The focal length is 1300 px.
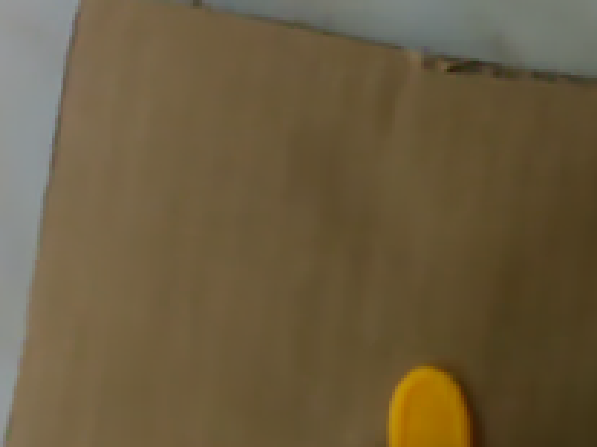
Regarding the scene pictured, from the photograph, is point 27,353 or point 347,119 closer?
point 347,119

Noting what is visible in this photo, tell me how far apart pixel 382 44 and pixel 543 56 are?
0.034 m

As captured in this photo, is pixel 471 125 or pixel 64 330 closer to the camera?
pixel 471 125

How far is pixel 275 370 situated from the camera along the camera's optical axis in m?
0.276

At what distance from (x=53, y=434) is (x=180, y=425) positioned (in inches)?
1.12

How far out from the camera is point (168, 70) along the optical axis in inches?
10.90

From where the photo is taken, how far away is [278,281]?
27.5cm

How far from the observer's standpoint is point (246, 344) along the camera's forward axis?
277 millimetres

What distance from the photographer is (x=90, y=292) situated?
0.285 meters

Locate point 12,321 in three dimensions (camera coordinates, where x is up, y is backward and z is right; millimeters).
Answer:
(-21, -297, -62)

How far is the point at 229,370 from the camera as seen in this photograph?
0.914 ft

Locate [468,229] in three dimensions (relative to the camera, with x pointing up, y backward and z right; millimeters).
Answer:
(-1, -265, 35)

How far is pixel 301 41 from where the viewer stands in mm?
270

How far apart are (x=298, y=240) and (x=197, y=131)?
31mm

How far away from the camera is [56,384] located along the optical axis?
0.288m

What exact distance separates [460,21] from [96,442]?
0.387 ft

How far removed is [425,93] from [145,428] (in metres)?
0.092

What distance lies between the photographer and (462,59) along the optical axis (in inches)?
10.48

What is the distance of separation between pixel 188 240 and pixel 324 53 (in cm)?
4.9

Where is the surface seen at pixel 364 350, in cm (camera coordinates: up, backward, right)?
(-2.6, -27.2, 1.4)

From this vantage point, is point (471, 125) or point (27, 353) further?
point (27, 353)
